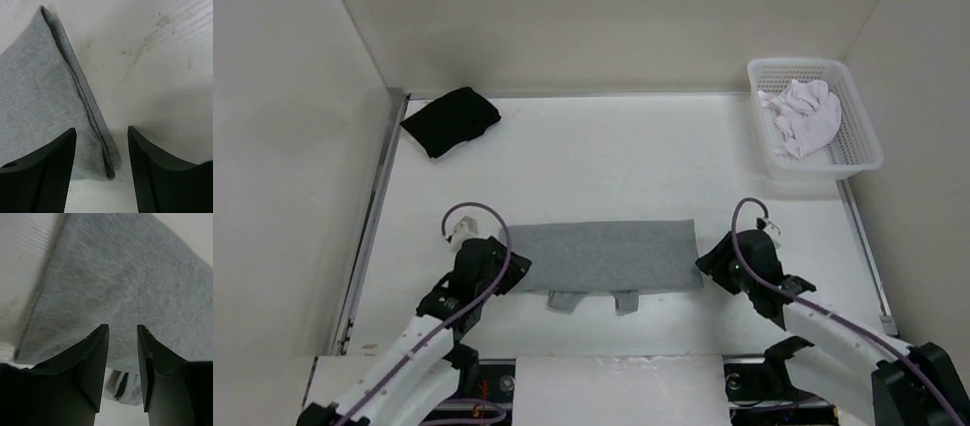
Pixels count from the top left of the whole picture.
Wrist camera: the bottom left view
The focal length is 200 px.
Laterally, the grey fabric @ <137, 279> lies away from the gripper tips by 1.5 cm to the right.
The grey fabric @ <137, 279> lies ahead of the gripper tips, along the gripper axis, by 7.8 cm.
